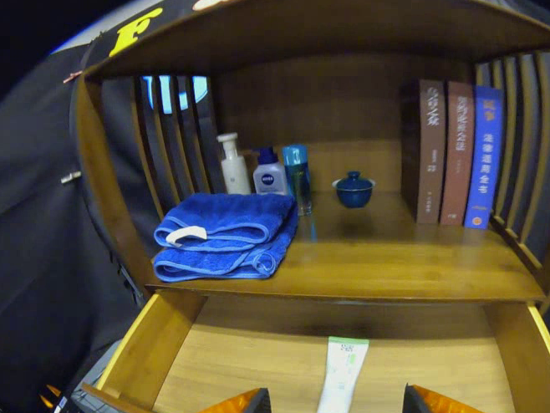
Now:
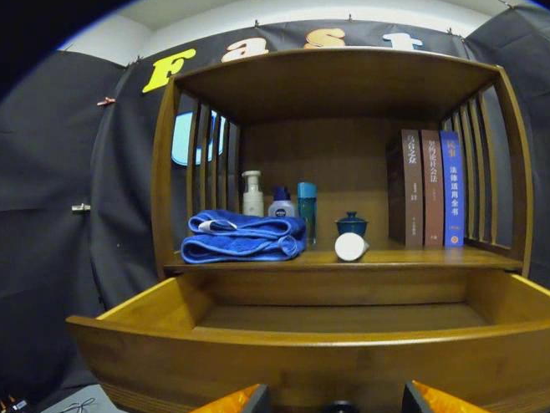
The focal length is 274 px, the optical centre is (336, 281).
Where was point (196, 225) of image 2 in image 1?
[162, 238]
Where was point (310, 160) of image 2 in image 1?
[303, 106]
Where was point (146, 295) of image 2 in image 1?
[136, 329]
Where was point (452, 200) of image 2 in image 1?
[481, 175]
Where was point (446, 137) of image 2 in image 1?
[483, 95]
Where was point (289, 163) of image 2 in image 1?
[277, 111]
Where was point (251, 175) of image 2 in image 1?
[226, 139]
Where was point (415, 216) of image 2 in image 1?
[432, 191]
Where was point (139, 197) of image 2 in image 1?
[126, 152]
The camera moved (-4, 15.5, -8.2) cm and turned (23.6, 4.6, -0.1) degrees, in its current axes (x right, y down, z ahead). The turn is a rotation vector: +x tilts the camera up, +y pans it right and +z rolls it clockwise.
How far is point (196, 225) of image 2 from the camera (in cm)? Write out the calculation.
Same point in image 1: (162, 238)
Lens distortion: too large to triangulate
Depth by eye ≈ 37.5 cm
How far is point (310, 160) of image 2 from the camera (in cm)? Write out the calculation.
Same point in image 1: (303, 106)
Lens distortion: too large to triangulate
Depth by eye ≈ 62.5 cm
